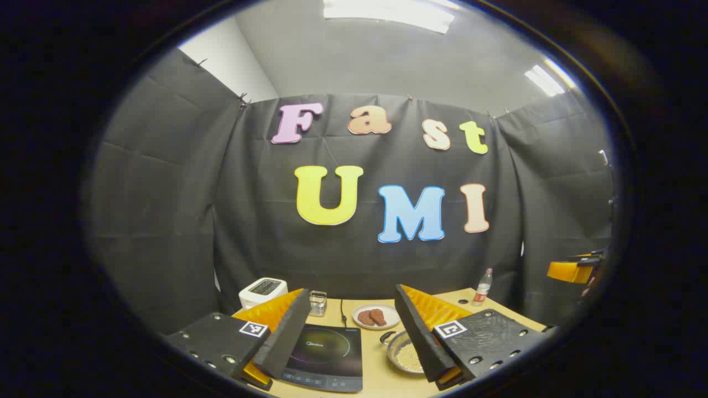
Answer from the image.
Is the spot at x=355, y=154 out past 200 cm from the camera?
no
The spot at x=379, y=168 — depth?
93.1 cm
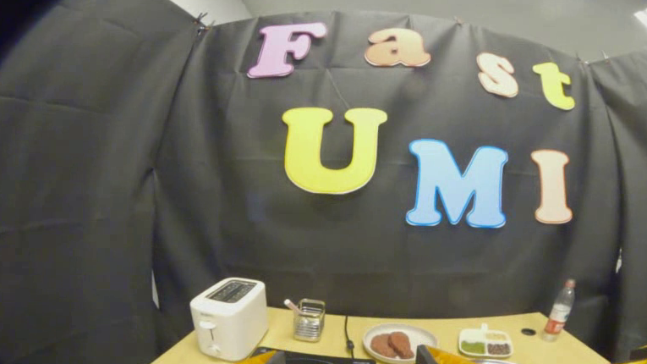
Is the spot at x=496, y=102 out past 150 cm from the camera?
no
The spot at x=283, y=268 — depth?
90.4 cm
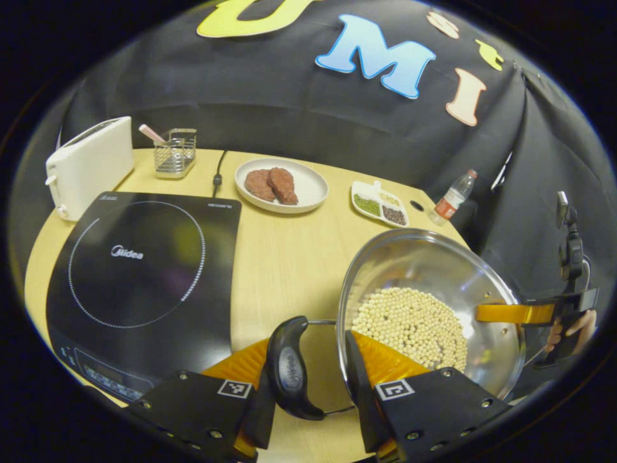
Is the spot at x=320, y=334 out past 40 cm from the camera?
no
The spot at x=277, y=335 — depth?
11.0 cm
